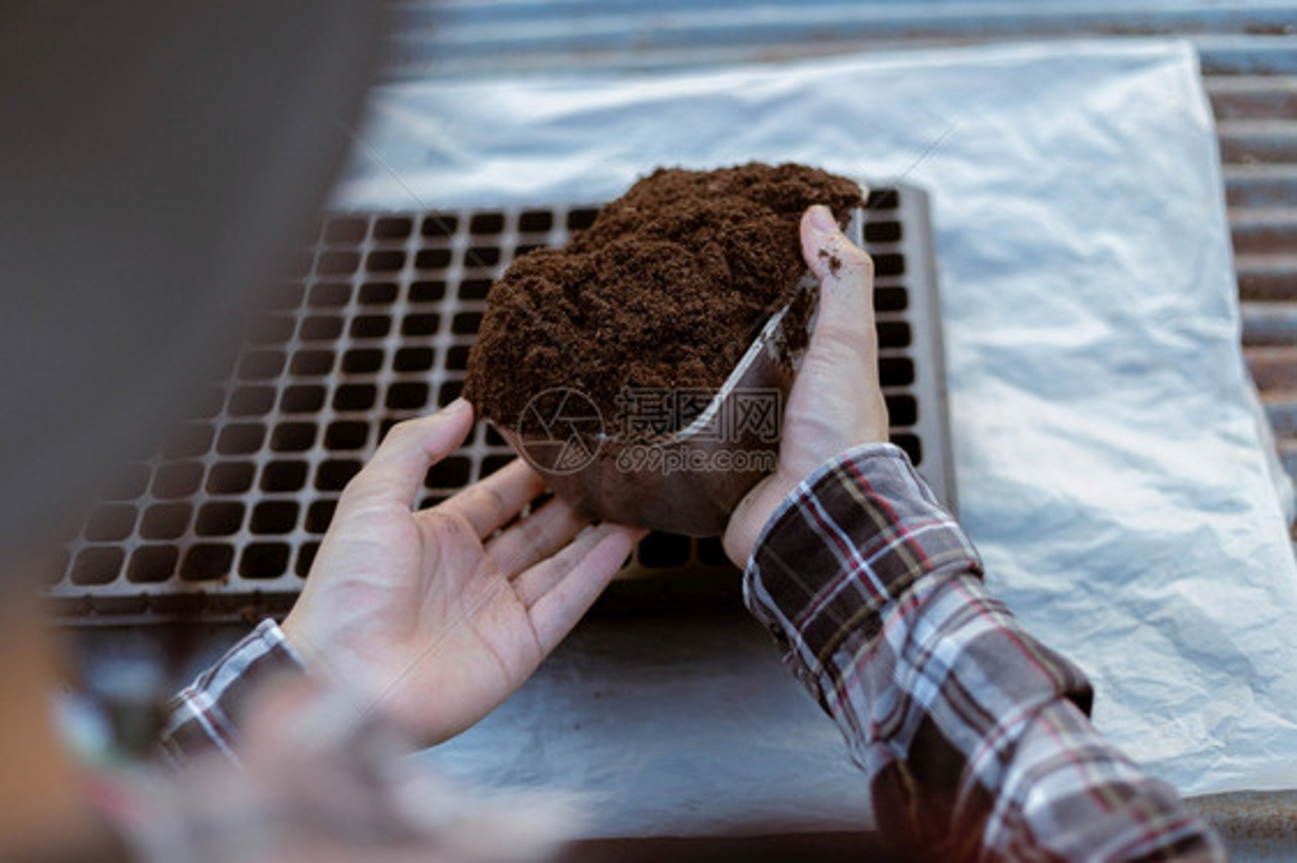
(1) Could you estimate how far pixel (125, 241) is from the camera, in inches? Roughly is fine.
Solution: 21 inches
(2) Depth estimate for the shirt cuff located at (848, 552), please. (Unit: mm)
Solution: 608 millimeters
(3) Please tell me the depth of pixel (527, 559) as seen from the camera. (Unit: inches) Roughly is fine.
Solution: 28 inches
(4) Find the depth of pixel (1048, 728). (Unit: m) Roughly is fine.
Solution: 0.54 meters
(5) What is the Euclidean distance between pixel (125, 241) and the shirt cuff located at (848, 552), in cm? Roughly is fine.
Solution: 33 centimeters
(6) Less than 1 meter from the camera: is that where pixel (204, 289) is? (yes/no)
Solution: yes
